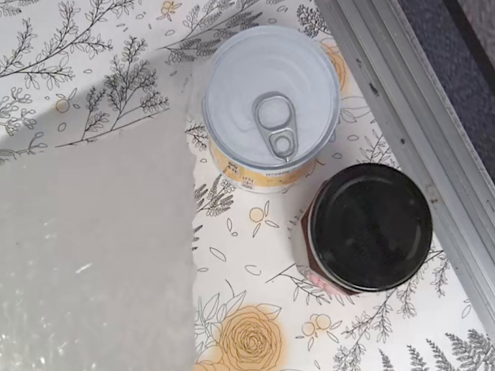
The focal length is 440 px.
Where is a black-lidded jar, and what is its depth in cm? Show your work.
Location: (363, 245)
Edges: (313, 200), (420, 267)
Span in pixels = sqrt((420 - 313)^2 + (267 - 200)^2) = 126 px
True span ≈ 5.6 cm
Distance from the camera = focal length * true span / span in pixels = 440 * 5.6 / 126 = 19.6 cm
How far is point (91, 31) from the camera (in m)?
0.306
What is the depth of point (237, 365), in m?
0.281
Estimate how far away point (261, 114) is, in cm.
23.5
